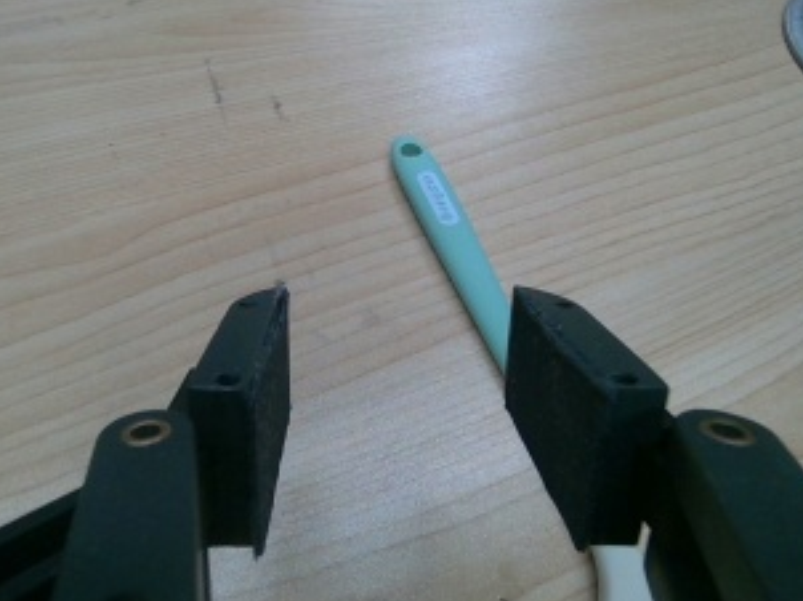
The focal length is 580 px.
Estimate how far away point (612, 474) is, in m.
0.074
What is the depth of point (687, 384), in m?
0.163
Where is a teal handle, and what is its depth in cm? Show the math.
Pixel: (440, 214)
Opposite edges: (439, 260), (477, 240)
Size in the image = sqrt((477 - 439)^2 + (260 - 240)^2) = 43 px
Actual size: about 1.3 cm
Distance from the camera = focal length * actual size / size in the image = 580 * 1.3 / 43 = 17.5 cm
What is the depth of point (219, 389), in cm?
7.1
